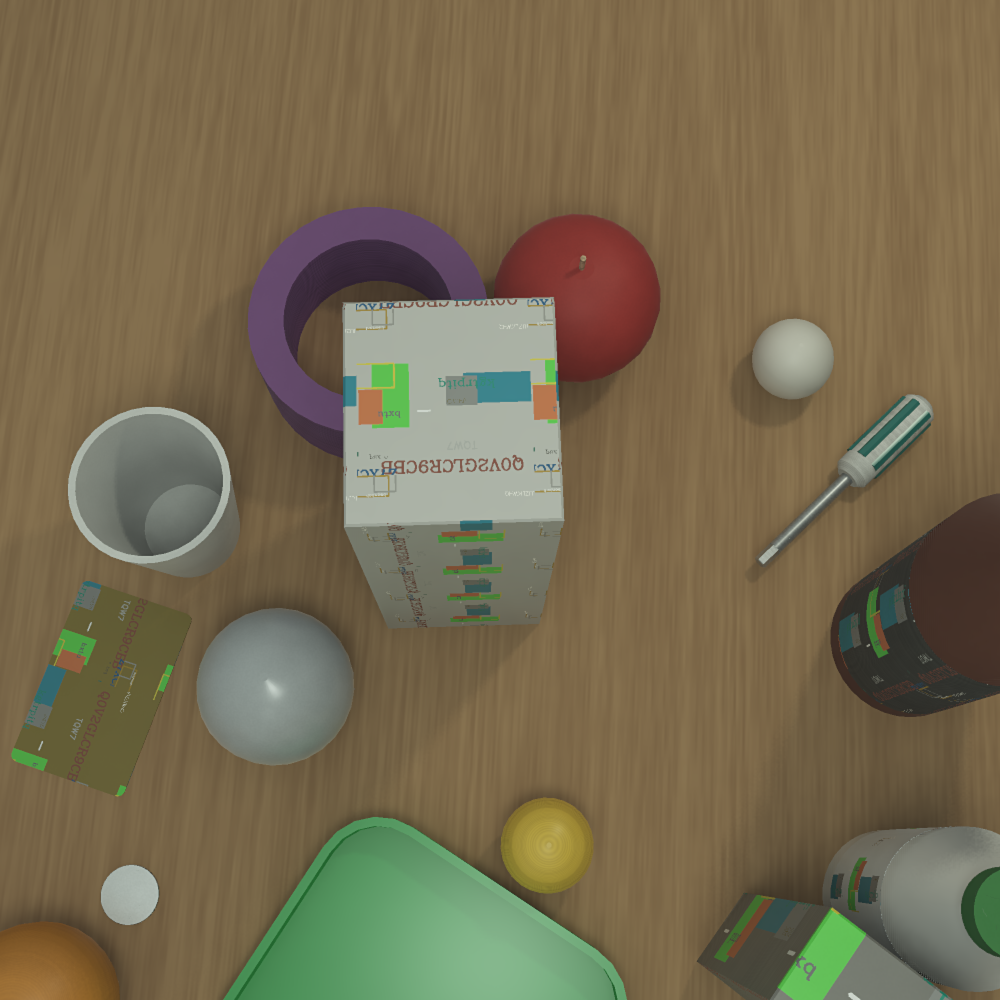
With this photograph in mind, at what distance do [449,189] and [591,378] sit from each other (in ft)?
0.432

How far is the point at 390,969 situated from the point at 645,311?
30.7 centimetres

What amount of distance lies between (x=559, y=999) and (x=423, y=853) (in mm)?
85

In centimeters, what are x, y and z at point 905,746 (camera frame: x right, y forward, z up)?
(18.2, 62.9, -11.1)

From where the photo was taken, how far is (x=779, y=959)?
1.553ft

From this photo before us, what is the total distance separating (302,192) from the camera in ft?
2.268

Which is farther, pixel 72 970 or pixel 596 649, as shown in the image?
pixel 596 649

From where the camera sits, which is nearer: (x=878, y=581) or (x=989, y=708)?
(x=878, y=581)

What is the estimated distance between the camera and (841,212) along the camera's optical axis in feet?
2.269

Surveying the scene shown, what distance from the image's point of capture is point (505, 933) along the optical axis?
60.4cm

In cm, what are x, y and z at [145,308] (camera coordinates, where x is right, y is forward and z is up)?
(-17.1, 67.6, 9.3)

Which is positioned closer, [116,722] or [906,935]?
[906,935]

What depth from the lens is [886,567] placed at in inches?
22.54

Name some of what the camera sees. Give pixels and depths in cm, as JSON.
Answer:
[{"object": "ball", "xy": [547, 845], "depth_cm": 57.8}]

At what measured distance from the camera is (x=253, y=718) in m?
0.567

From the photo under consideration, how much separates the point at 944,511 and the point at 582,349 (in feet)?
0.626

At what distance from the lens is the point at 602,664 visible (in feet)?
2.087

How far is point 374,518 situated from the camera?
1.435 ft
